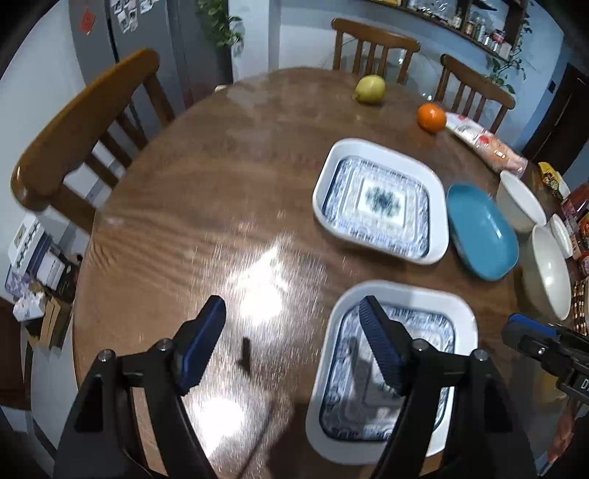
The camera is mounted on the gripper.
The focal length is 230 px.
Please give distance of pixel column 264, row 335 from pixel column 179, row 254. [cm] 10.8 cm.
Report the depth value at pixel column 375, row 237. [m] 0.208 m.
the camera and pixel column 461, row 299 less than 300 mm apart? Yes.
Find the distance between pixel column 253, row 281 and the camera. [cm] 18.4 cm.
